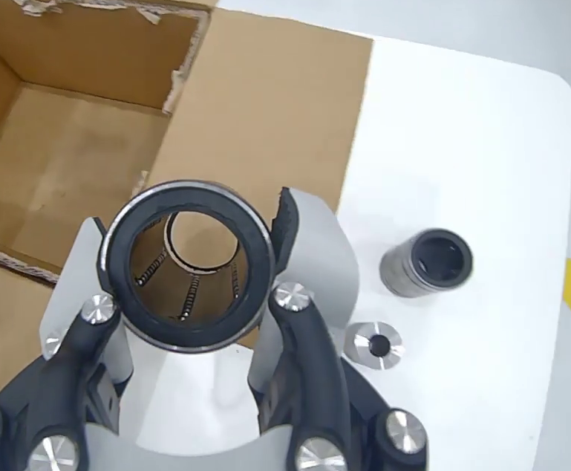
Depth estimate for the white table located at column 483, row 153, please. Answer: 421 millimetres
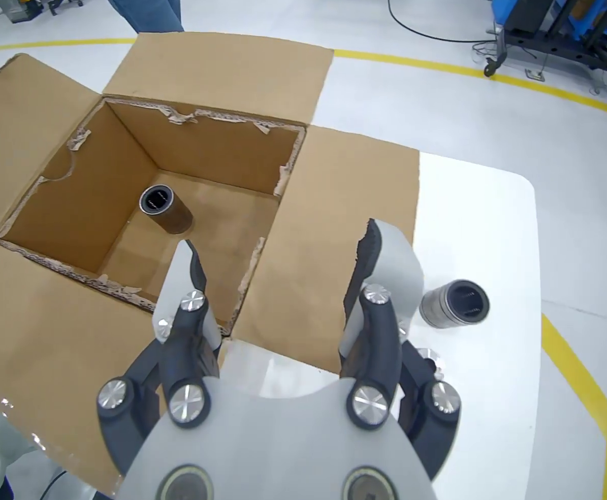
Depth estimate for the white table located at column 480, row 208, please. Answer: 396 millimetres
